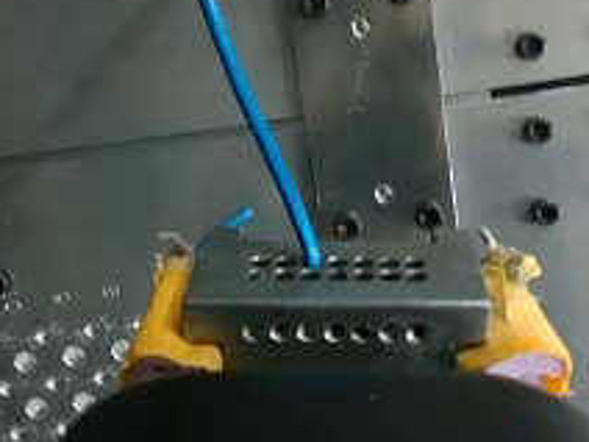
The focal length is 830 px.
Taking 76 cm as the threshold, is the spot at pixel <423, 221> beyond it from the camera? no
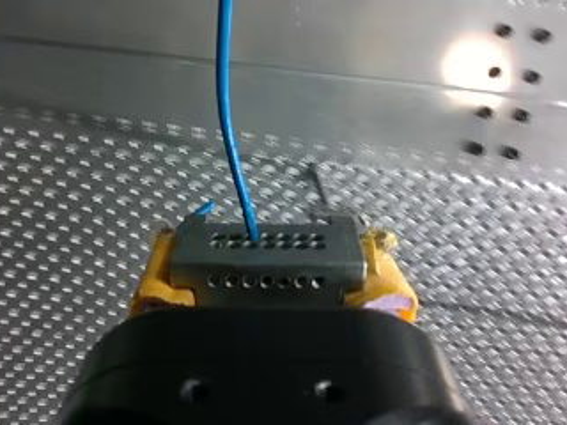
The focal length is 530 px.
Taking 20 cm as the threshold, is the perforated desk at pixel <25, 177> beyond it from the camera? yes
